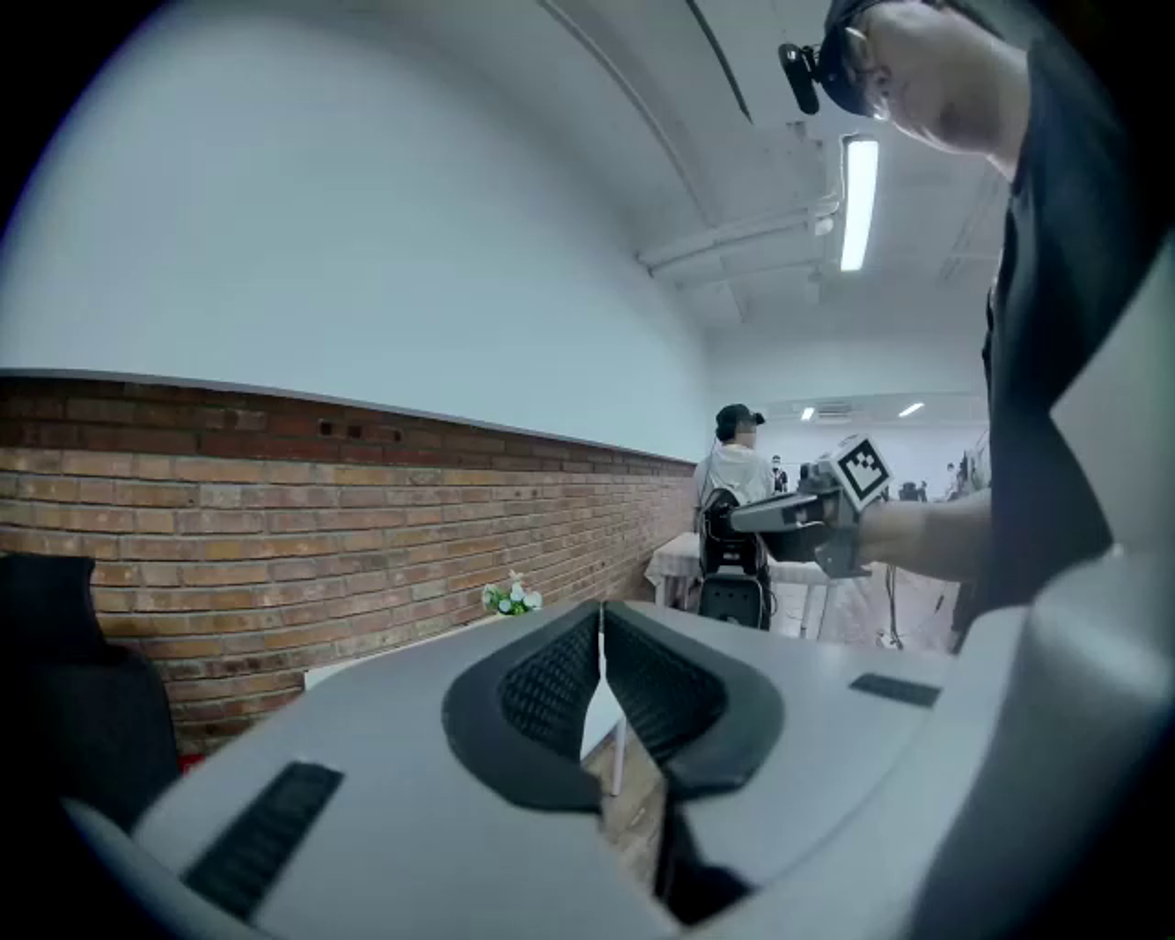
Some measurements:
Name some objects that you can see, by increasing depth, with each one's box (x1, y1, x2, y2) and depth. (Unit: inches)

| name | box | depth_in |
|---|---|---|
| white flower bouquet | [483, 571, 542, 615] | 30.4 |
| white tablecloth | [646, 532, 834, 639] | 70.9 |

